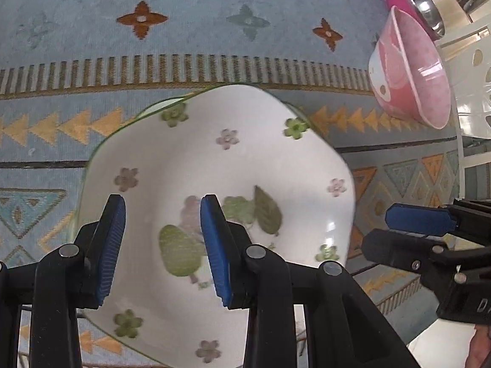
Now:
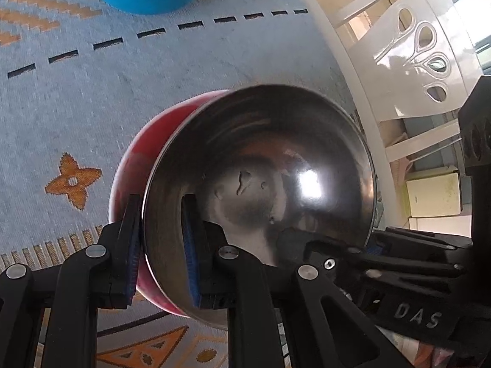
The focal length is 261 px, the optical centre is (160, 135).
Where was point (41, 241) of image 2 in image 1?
[307, 59]
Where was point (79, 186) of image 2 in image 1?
[332, 38]
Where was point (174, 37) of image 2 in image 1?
out of view
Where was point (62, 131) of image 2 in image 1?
[321, 6]
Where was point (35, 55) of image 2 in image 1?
out of view
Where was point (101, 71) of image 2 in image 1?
out of view
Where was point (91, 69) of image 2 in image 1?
out of view
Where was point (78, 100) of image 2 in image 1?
out of view
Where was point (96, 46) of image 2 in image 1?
out of view
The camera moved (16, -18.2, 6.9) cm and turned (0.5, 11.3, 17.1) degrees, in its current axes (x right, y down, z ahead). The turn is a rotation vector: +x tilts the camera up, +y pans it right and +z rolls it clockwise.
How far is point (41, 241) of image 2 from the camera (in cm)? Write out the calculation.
In image 1: (307, 59)
Lens distortion: too large to triangulate
Estimated depth ≈ 16.9 cm
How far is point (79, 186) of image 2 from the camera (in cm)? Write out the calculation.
In image 1: (332, 38)
Lens distortion: too large to triangulate
Estimated depth ≈ 18.3 cm
